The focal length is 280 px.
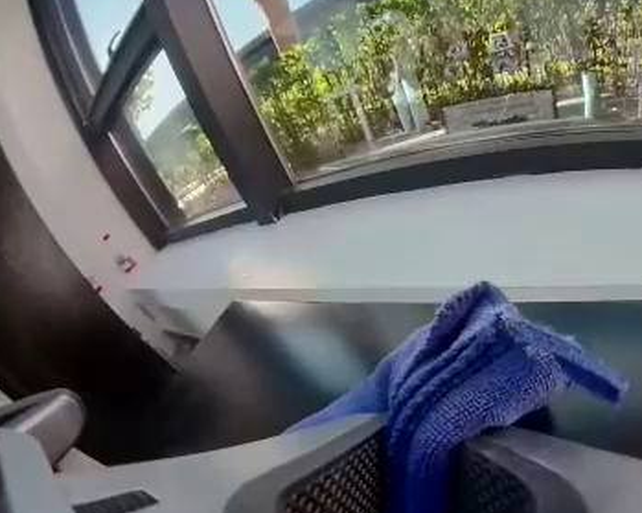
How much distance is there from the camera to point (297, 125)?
2.428 ft

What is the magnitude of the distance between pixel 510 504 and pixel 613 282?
283mm

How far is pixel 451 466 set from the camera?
70mm

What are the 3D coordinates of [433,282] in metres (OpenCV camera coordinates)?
(0.135, 0.031, 0.321)

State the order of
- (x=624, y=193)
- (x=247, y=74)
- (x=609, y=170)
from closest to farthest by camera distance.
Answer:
(x=624, y=193)
(x=609, y=170)
(x=247, y=74)

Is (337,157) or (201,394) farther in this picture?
(337,157)

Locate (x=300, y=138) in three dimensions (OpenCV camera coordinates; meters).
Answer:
(-0.065, -0.319, 0.761)

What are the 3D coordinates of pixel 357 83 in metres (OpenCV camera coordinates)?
(0.062, -0.390, 0.583)

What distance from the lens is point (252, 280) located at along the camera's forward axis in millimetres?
579

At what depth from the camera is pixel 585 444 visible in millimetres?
61

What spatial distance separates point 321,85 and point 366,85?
12.4 cm

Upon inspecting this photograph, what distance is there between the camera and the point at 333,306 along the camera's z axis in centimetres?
21.2

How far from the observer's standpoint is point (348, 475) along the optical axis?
0.237 feet

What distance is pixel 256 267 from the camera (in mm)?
622

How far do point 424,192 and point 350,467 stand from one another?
54.1 centimetres

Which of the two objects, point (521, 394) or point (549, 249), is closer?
point (521, 394)

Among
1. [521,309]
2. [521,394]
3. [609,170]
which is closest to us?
[521,394]

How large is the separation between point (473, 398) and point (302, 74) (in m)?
0.755

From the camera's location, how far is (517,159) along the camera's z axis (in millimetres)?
409

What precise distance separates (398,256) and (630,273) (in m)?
0.303

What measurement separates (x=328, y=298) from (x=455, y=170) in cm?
34.8

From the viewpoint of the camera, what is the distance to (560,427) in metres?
0.073

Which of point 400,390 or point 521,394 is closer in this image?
point 521,394
